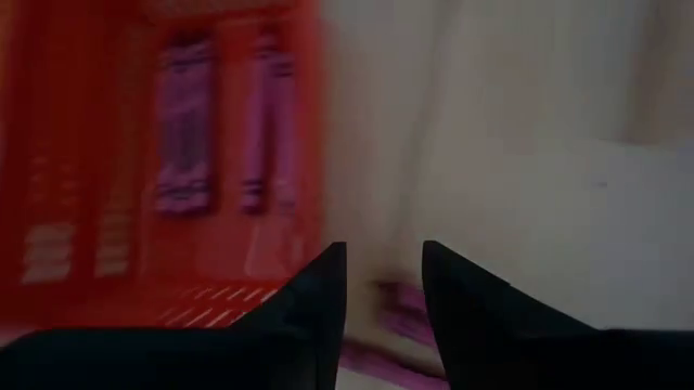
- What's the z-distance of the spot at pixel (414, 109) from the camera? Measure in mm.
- about 148 mm
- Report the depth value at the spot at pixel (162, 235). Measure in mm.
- about 160 mm
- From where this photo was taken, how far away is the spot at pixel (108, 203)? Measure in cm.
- about 15.2 cm
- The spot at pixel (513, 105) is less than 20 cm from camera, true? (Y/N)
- Y
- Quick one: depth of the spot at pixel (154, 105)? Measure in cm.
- about 16.6 cm
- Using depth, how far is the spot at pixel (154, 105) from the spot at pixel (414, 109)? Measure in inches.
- about 4.8 in
